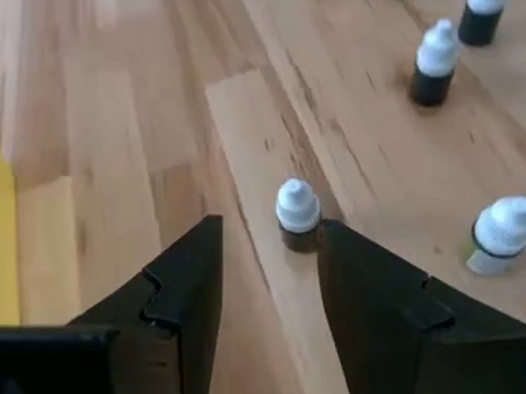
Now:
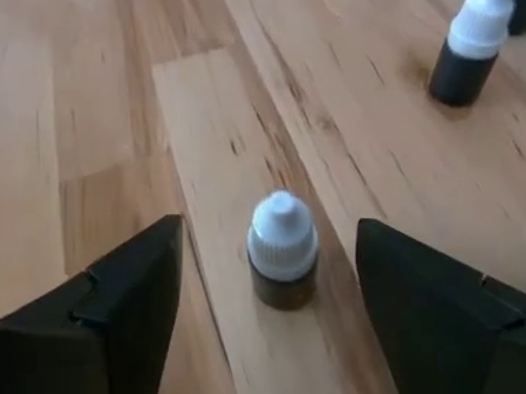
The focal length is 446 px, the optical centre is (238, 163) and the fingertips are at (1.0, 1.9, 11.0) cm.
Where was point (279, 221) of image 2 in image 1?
[293, 197]
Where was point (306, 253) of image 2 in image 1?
[311, 216]
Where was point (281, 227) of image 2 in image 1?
[294, 201]
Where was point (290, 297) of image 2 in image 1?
[304, 244]
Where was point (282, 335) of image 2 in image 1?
[302, 269]
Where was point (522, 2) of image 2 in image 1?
[481, 25]
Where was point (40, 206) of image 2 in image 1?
[137, 193]
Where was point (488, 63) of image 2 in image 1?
[447, 79]
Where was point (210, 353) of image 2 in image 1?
[257, 282]
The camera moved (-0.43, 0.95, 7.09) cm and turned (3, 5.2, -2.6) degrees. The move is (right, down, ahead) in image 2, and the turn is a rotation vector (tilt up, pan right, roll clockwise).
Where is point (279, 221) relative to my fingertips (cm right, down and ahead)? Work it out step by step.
Match in image 1: (293, 197)
Lens distortion: small
Corrected for the turn = (293, 197) rotated by (-3, -5.2, 2.6) degrees = (250, 222)
Parallax in x = 250 - 279 = -29 px
Pixels from centre = 250 - 238 = 12 px
Depth = (focal length × move right - pixels from centre × move ahead) / parallax = (446 × (-0.43) - 12 × 7.09) / (-29) = (-191.78 - 85.08) / (-29) = -276.86 / (-29) = 9.5 cm
Right of the camera = (x - centre x) × depth / focal length = (279 - 238) × 9.5 / 446 = 0.9 cm
Down from the camera = (y - centre y) × depth / focal length = (221 - 163) × 9.5 / 446 = 1.2 cm
From the fingertips = (right, down, depth) - fingertips = (0.9, 1.2, 9.5) - (1.0, 1.9, 11.0) = (-0.1, -0.7, -1.5) cm
Would closing now pinch that exact spot? maybe
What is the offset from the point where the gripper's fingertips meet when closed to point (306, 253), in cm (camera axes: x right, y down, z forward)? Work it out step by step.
Match in image 1: (311, 216)
Lens distortion: small
Corrected for the turn = (311, 216) rotated by (-3, -5.2, 2.6) degrees = (267, 242)
Parallax in x = 267 - 306 = -39 px
Pixels from centre = 267 - 238 = 29 px
Depth = (focal length × move right - pixels from centre × move ahead) / parallax = (446 × (-0.43) - 29 × 7.09) / (-39) = (-191.78 - 205.61) / (-39) = -397.39 / (-39) = 10.2 cm
Right of the camera = (x - centre x) × depth / focal length = (306 - 238) × 10.2 / 446 = 1.6 cm
Down from the camera = (y - centre y) × depth / focal length = (253 - 163) × 10.2 / 446 = 2.1 cm
From the fingertips = (right, down, depth) - fingertips = (1.6, 2.1, 10.2) - (1.0, 1.9, 11.0) = (0.6, 0.2, -0.8) cm
Would closing now pinch that exact spot? yes
